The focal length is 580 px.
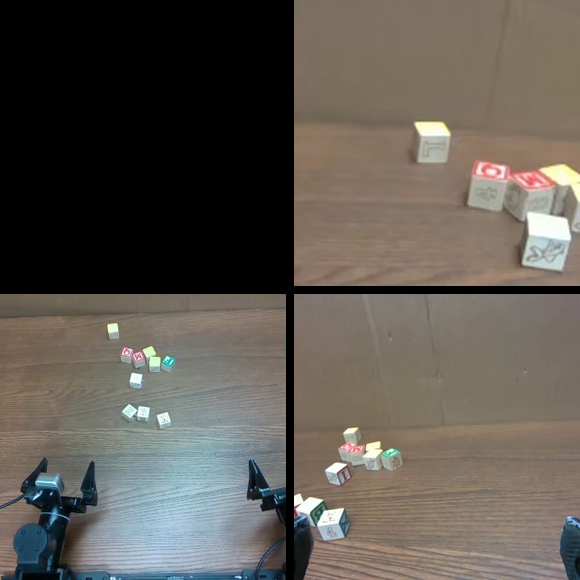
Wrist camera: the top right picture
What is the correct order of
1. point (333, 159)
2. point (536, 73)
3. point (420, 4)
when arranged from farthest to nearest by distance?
point (536, 73)
point (420, 4)
point (333, 159)

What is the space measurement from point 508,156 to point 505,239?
0.516 feet

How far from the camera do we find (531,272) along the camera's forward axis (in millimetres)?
413

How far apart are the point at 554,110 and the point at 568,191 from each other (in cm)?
18.8

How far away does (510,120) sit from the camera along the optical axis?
64.5 cm

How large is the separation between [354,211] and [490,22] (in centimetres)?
25.3

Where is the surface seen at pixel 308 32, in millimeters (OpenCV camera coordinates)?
(-128, -109, 585)

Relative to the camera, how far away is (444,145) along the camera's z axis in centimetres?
54.6

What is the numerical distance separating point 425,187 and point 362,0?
20.0 cm

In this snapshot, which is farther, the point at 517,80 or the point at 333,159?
the point at 517,80

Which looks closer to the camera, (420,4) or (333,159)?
(333,159)

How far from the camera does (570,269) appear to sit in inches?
16.55

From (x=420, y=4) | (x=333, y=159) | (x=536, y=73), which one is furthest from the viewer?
(x=536, y=73)

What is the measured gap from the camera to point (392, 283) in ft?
1.263

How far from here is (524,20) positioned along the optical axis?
60.0 cm

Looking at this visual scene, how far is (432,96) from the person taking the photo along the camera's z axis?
0.624m

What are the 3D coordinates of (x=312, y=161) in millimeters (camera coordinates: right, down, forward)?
(-116, 18, 535)

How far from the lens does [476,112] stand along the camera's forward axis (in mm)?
637

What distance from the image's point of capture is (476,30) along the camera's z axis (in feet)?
1.967

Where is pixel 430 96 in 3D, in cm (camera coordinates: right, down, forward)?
(-0.7, -4.9, 62.4)

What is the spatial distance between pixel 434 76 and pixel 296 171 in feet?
0.610

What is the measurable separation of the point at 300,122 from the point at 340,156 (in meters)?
0.087
